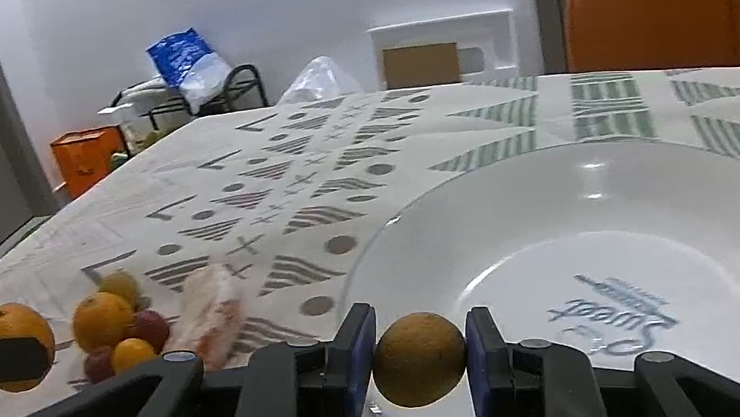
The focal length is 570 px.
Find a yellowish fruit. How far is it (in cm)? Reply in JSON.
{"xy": [422, 351], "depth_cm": 11.9}
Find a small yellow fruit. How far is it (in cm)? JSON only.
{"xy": [122, 282], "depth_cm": 30.5}
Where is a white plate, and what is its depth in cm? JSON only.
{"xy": [617, 251], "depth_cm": 26.2}
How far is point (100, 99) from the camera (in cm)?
227.0
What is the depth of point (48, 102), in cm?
239.3
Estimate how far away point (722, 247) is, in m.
0.23
